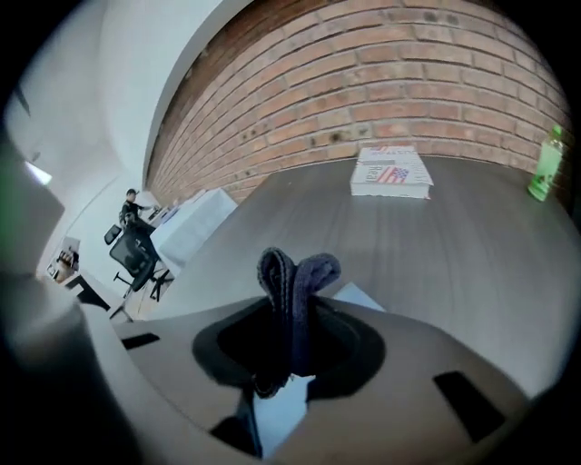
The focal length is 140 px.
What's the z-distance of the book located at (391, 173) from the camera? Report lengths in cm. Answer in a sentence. Relative to the camera, the book located at (391, 173) sits at a depth of 24.6 centimetres.
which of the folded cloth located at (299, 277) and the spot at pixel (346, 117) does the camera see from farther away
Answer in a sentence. Ranking the folded cloth located at (299, 277) and the spot at pixel (346, 117) by depth, the farther comes out as the spot at pixel (346, 117).
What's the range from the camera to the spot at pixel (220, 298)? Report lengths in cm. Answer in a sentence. The distance between the lens and the spot at pixel (220, 298) is 22.9 centimetres.
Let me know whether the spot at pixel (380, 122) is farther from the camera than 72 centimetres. No.
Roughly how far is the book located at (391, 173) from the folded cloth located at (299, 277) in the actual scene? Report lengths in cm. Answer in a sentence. Taking depth into account, the book located at (391, 173) and the folded cloth located at (299, 277) are 30.9 centimetres apart.
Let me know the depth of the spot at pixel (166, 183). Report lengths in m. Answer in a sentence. From the lens, the spot at pixel (166, 183) is about 1.434 metres away.
